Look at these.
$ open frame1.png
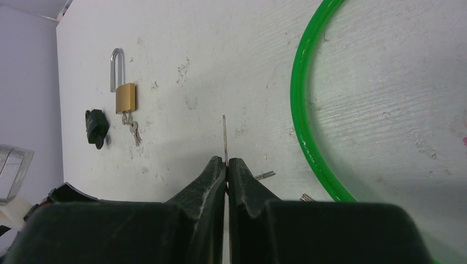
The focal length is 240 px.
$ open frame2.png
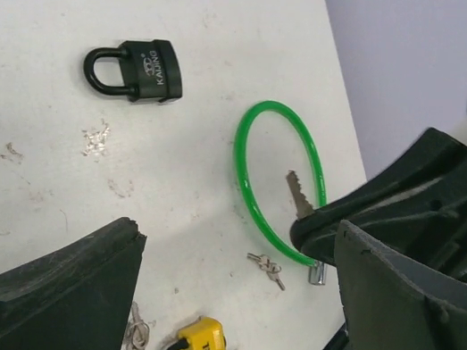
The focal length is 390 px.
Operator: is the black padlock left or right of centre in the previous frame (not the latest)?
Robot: left
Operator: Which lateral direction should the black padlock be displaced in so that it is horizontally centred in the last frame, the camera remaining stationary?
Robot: right
